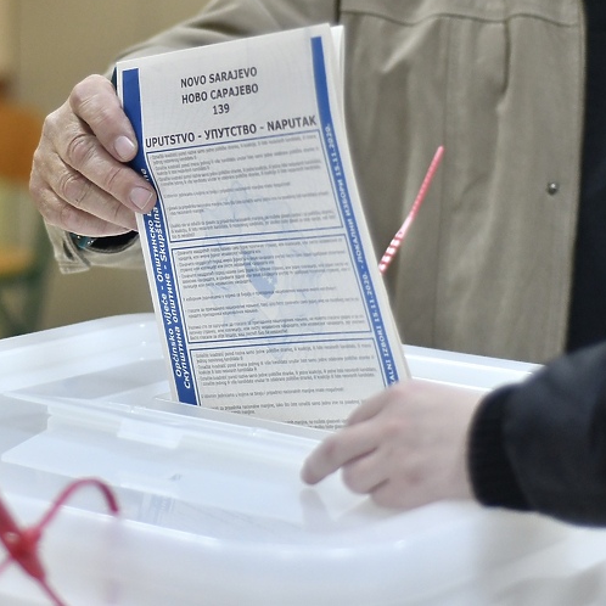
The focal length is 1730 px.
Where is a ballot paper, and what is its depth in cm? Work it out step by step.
Position in the image: (259, 229)
Endpoints: (219, 46), (303, 422)
Apparent span = √((303 - 219)² + (422 - 46)²) = 385 px
True span ≈ 28.9 cm
Distance = focal length · true span / apparent span = 1730 · 28.9 / 385 = 129.9 cm
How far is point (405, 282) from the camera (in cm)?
179.8
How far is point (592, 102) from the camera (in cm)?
173.0
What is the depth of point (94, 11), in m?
3.734
